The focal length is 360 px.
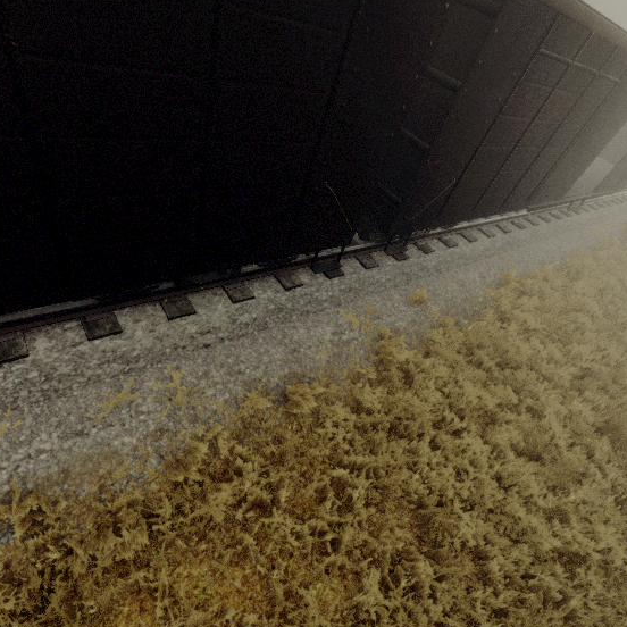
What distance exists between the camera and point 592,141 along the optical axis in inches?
358

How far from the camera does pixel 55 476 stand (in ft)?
12.5

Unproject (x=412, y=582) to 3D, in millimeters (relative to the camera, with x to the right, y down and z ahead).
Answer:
(1097, 2967, 3998)

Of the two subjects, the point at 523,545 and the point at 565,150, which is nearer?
the point at 523,545

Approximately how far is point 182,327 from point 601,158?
22222 mm

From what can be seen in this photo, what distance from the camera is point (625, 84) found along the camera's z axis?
7.83m

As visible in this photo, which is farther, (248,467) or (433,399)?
(433,399)

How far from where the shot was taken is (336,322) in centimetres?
656

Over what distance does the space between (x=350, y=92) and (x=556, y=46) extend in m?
3.93

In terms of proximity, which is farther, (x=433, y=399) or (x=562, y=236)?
(x=562, y=236)

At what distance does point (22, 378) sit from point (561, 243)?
48.7 ft

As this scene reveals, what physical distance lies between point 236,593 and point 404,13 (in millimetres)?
6278

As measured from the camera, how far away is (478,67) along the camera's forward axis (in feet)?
15.8

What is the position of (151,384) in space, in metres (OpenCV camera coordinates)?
(-2.11, 0.93, 4.73)

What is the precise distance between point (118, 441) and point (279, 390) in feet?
7.06

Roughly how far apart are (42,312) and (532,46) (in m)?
7.51

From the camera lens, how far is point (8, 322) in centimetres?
436

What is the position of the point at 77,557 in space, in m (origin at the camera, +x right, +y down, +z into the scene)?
(-2.35, 2.44, 3.61)

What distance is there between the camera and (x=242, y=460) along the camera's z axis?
15.2ft

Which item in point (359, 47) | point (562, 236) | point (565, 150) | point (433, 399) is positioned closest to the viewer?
point (359, 47)

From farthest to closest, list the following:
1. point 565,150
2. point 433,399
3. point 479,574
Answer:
point 565,150 → point 433,399 → point 479,574

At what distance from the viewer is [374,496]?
191 inches

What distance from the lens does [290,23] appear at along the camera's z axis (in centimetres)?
307
